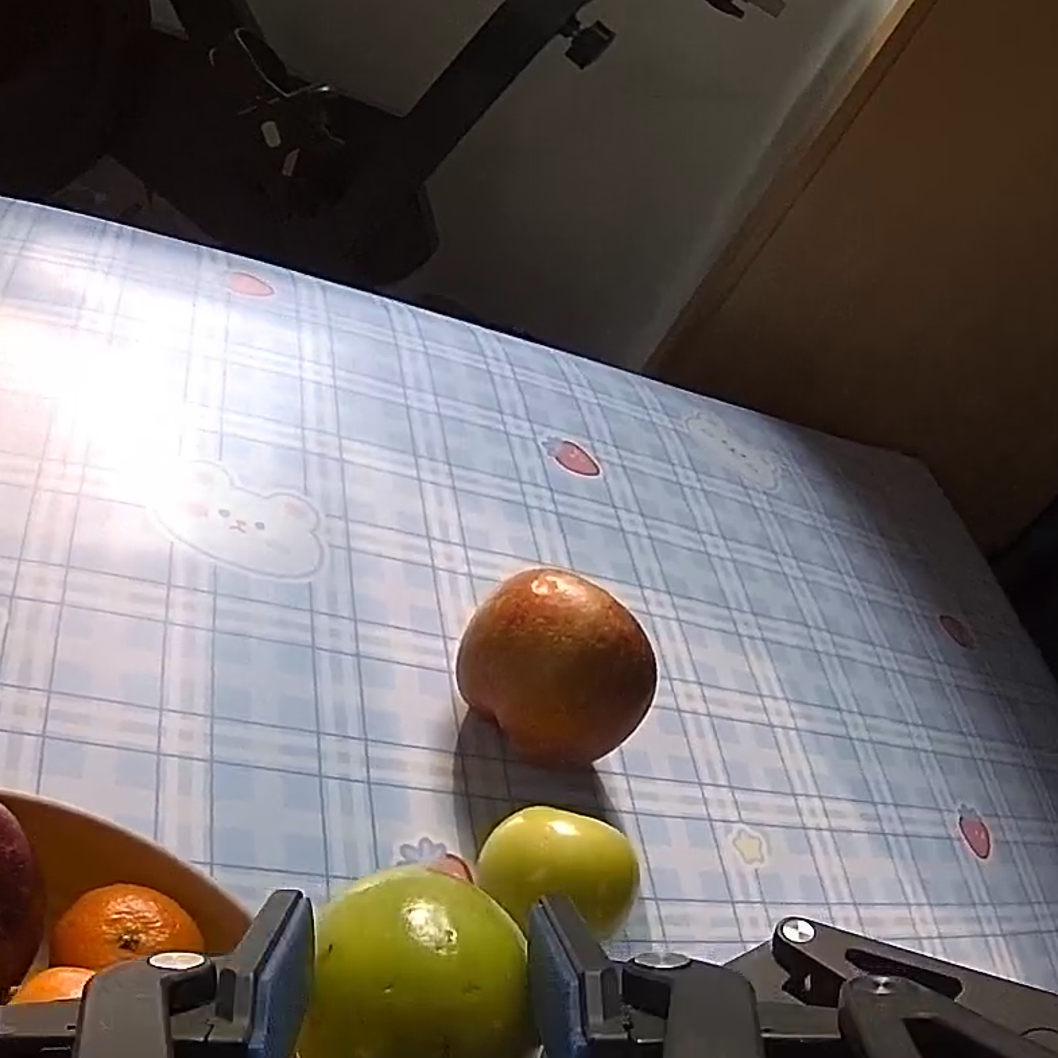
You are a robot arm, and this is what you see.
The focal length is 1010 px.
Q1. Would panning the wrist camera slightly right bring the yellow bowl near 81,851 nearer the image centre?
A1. No

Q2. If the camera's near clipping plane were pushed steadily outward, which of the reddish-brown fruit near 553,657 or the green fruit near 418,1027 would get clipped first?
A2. The green fruit

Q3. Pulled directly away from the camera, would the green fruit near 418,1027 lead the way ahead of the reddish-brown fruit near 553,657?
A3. No

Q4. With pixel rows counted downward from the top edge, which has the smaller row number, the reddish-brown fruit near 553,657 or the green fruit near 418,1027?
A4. The reddish-brown fruit

